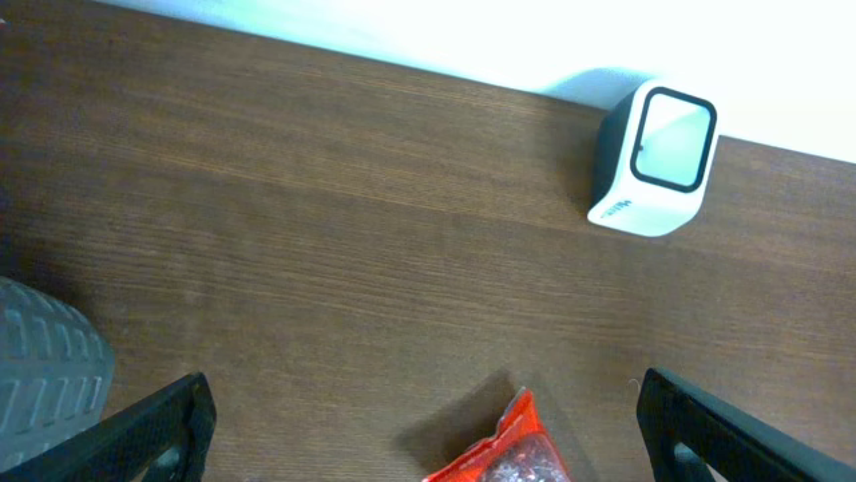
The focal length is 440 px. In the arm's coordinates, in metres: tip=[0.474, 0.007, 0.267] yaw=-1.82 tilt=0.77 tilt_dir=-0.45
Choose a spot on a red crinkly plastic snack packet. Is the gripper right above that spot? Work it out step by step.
Red crinkly plastic snack packet: at (512, 457)
Where the gripper would land: (362, 381)
Offset right in the picture ≈ 0.115 m
Offset up in the picture ≈ -0.054 m
Picture right, in the arm's axes = (cos(yaw), sin(yaw)) = (cos(-1.82), sin(-1.82)) = (-0.247, -0.969)
Picture up, in the arm's axes = (-sin(yaw), cos(yaw)) = (0.969, -0.247)
Move = offset right * picture right + offset up * picture up = 0.115 * (-0.247, -0.969) + (-0.054) * (0.969, -0.247) = (-0.081, -0.098) m
Target = tip + move = (0.474, 0.007) + (-0.081, -0.098) = (0.393, -0.091) m
Distance to move = sqrt((-0.081)^2 + (-0.098)^2) = 0.127 m
Lined up (within 0.02 m)? 0.127 >= 0.02, so no
